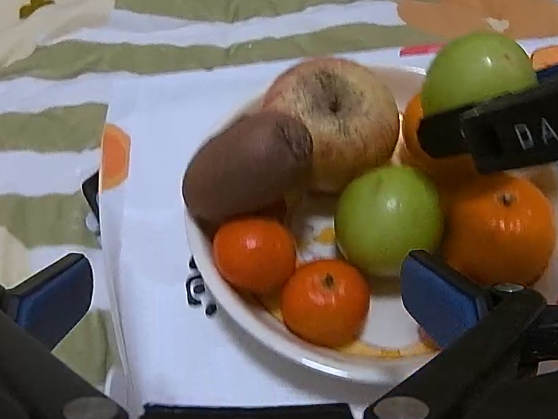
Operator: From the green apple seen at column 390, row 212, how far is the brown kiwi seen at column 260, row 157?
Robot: 63 millimetres
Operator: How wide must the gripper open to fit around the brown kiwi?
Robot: 38 millimetres
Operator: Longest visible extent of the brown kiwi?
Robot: 64 millimetres
